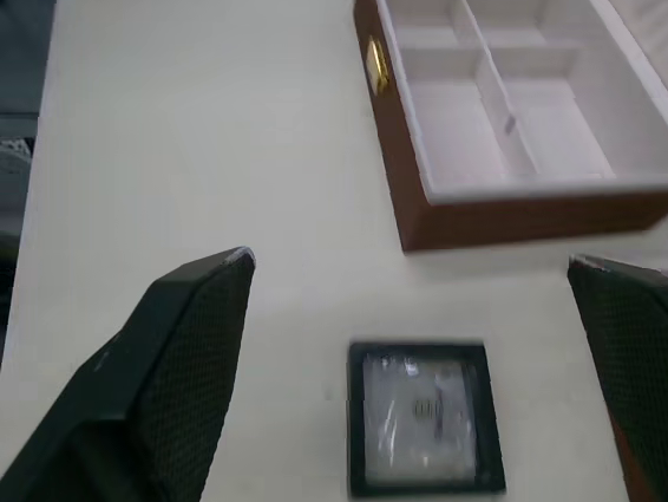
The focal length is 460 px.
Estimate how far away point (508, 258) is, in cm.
27.0
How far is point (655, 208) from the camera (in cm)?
27.6
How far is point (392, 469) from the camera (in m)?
0.21
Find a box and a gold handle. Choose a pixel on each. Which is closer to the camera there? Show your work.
Box: pixel (560, 97), depth ≈ 33.6 cm
Gold handle: pixel (375, 64), depth ≈ 28.2 cm
Compare the depths: 28.2 < 33.6
Answer: gold handle
